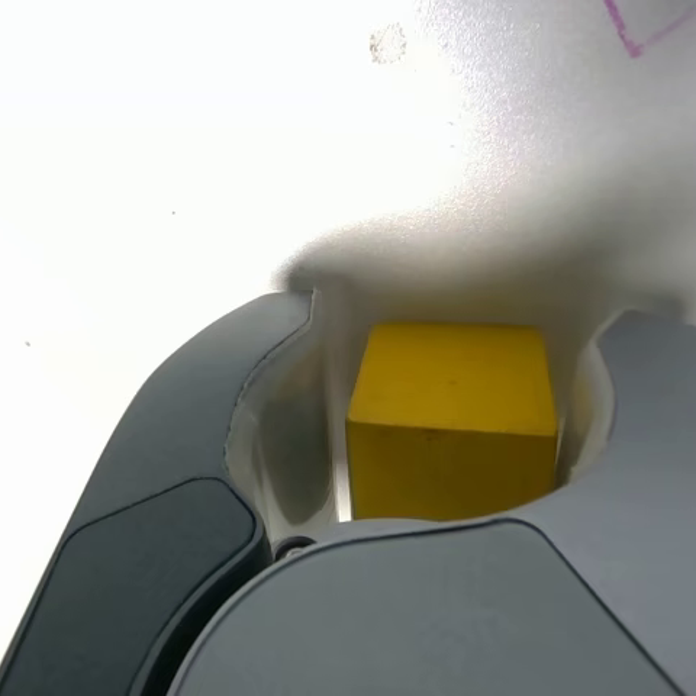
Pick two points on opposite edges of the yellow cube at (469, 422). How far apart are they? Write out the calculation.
Physical size ≈ 3.9 cm
Edge pixels: (347, 422), (556, 422)
Size in the image = 556 - 347 = 209 px
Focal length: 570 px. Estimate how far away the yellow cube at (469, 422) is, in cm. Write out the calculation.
Distance = focal length * physical size / size in the image = 570 * 3.9 / 209 = 10.6 cm
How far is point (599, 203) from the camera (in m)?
0.12
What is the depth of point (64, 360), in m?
0.17
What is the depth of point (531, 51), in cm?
10.5
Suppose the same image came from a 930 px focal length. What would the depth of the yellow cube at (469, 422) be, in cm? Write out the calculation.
Distance = focal length * physical size / size in the image = 930 * 3.9 / 209 = 17.4 cm
